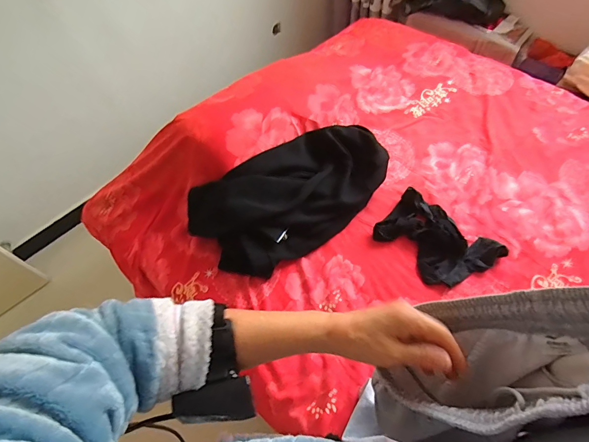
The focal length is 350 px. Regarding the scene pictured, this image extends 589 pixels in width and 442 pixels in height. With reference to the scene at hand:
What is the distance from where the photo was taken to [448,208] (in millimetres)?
1113

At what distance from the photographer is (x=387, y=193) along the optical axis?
1.153 metres

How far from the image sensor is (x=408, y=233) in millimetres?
1037

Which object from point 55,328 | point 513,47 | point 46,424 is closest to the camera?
point 46,424

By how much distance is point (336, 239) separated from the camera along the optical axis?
107.4 centimetres

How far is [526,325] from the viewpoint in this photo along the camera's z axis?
322 millimetres

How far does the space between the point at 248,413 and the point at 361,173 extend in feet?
2.854

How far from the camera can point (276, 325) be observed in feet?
1.099

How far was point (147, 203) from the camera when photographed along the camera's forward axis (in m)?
1.144

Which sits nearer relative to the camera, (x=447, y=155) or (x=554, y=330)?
(x=554, y=330)

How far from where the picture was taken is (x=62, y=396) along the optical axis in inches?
8.69

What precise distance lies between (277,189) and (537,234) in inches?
30.35

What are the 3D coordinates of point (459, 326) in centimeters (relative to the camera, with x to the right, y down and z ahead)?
(17.5, 11.1, 37.5)

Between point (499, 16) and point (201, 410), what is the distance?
6.987 ft

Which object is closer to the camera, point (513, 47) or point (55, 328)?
point (55, 328)

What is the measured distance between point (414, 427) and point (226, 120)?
3.162 feet

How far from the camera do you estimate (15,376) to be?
0.216 metres

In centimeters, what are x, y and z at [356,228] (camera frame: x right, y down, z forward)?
(19.2, 2.2, 109.1)

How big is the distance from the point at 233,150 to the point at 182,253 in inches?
13.81

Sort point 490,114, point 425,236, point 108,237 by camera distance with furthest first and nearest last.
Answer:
1. point 490,114
2. point 108,237
3. point 425,236

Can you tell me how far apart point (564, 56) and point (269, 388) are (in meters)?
1.968

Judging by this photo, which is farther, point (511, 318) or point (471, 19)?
point (471, 19)

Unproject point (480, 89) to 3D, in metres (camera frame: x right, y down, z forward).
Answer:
(0.742, -0.523, 1.415)
